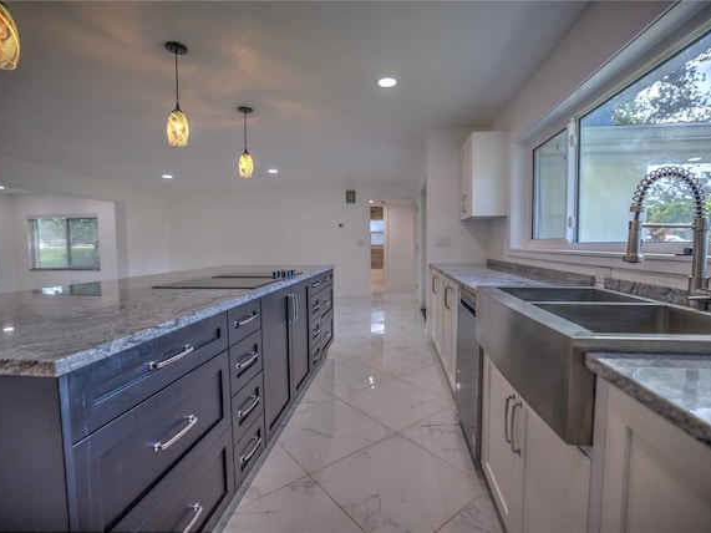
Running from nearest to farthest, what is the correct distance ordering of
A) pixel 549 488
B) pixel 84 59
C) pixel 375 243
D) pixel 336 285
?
pixel 549 488, pixel 84 59, pixel 336 285, pixel 375 243

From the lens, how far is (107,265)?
7.18 m

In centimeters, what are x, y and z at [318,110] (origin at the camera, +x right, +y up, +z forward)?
(-34, 142, 300)

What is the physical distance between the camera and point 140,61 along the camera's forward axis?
2.19 metres

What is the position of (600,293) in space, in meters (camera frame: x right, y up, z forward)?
(1.15, -0.13, 1.53)

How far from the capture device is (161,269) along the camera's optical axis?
749 cm

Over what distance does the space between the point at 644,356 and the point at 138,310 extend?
1.38 m

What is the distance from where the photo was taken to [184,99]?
2744 millimetres

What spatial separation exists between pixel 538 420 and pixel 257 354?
3.91 feet

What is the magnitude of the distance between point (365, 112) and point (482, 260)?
1.94 m

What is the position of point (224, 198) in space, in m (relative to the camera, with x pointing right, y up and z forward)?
(-2.88, 1.50, 7.33)

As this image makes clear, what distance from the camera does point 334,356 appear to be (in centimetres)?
332

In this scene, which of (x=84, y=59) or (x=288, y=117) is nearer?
(x=84, y=59)

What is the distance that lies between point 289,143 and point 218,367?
3346mm

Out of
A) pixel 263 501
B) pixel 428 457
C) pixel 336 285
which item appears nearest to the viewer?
pixel 263 501

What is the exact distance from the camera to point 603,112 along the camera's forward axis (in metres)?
1.90

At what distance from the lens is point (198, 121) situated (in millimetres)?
3255

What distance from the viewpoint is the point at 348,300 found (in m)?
6.57

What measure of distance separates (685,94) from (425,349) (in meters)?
2.73

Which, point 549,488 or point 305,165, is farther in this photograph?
point 305,165

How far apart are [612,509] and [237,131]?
3.90m

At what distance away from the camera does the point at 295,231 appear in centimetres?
707
